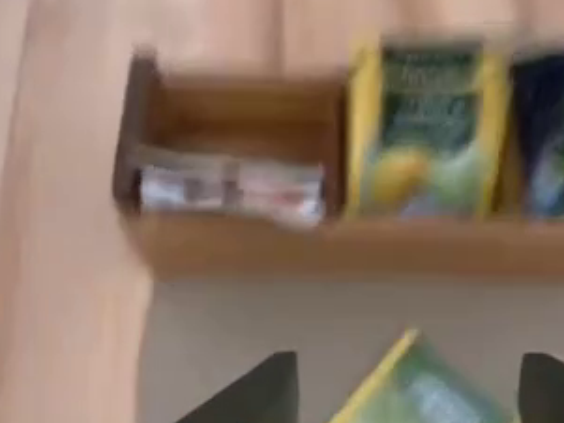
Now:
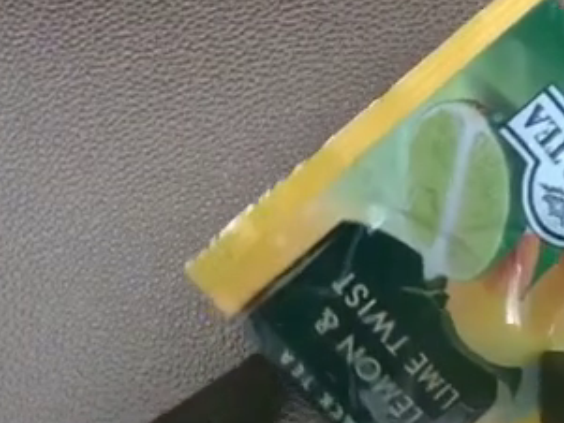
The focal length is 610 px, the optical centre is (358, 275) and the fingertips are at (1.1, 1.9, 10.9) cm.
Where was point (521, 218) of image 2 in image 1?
out of view
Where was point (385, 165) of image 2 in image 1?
[371, 415]
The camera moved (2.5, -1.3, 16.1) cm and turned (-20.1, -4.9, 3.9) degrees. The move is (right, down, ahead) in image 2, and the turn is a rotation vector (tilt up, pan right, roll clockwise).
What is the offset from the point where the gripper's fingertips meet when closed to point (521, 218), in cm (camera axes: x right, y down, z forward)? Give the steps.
Match in image 1: out of view, so can't triangulate
Estimated depth: about 10.1 cm
Right of the camera = (x - centre x) * depth / focal length = (521 - 358) * 10.1 / 610 = 2.7 cm
Down from the camera = (y - centre y) * depth / focal length = (218 - 275) * 10.1 / 610 = -0.9 cm
From the fingertips = (right, down, depth) - fingertips = (2.7, -0.9, 10.1) - (1.1, 1.9, 10.9) = (1.6, -2.8, -0.8) cm
Between the fingers? no
